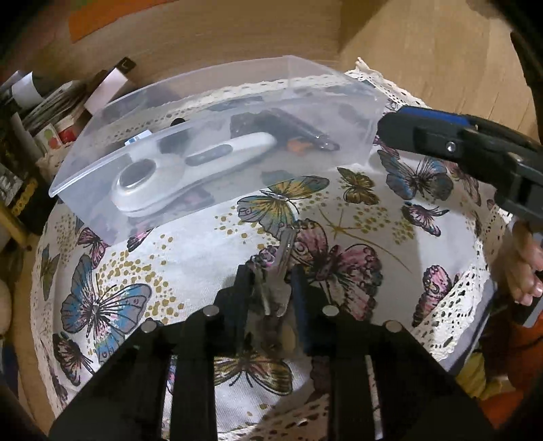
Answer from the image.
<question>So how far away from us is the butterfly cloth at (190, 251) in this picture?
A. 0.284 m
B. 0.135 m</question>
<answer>B</answer>
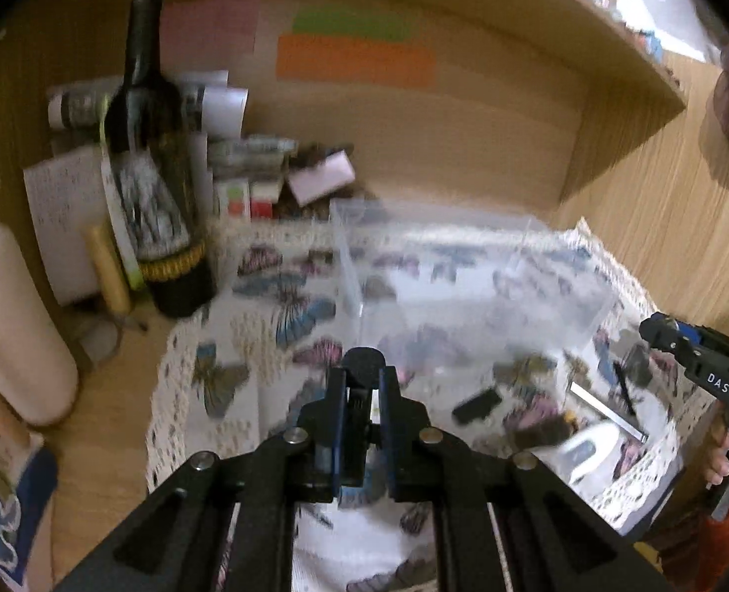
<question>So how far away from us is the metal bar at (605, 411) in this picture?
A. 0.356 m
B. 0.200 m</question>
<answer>B</answer>
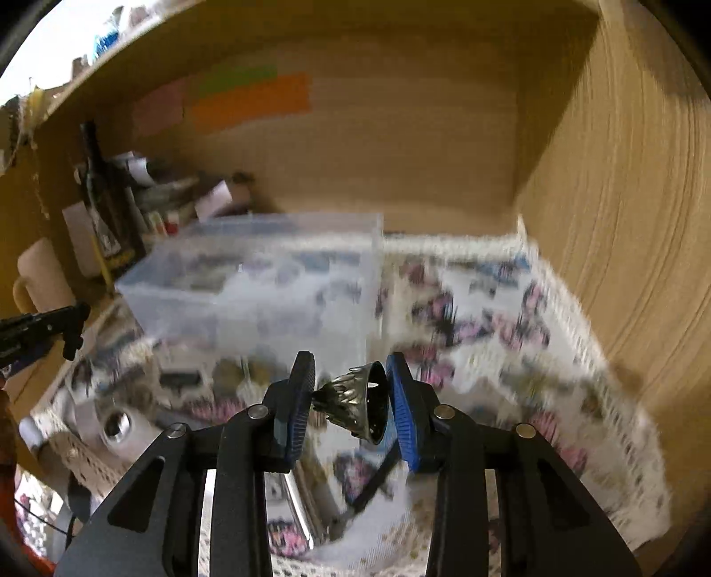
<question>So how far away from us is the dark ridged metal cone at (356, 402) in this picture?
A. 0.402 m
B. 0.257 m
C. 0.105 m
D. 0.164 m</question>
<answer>C</answer>
